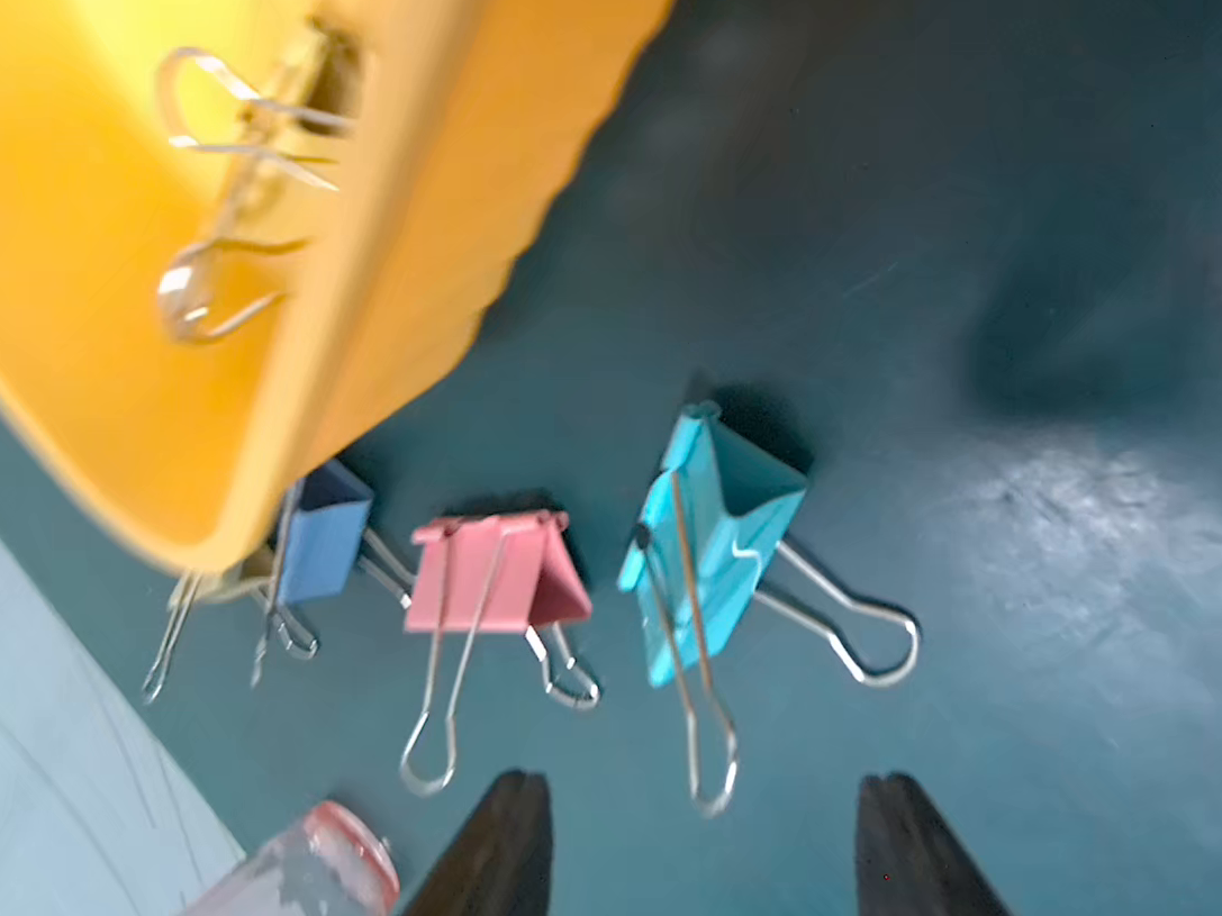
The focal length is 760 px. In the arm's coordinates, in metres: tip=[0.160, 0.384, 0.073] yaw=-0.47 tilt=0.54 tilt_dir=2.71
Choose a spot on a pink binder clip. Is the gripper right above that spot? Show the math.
Pink binder clip: pixel (495, 577)
Spot straight below the gripper: (861, 531)
Error right in the image ≈ -0.084 m
Error up in the image ≈ -0.037 m
Image right, in the arm's axes = (cos(yaw), sin(yaw)) = (cos(-0.47), sin(-0.47)) = (0.892, -0.453)
Image up, in the arm's axes = (-sin(yaw), cos(yaw)) = (0.453, 0.892)
Move = error right × image right + error up × image up = -0.084 × (0.892, -0.453) + (-0.037) × (0.453, 0.892) = (-0.092, 0.005) m
Target = tip + move = (0.160, 0.384) + (-0.092, 0.005) = (0.068, 0.389) m
Distance to move = √((-0.092)² + 0.005²) = 0.092 m
Lined up (within 0.02 m)? 0.092 ≥ 0.02, so no
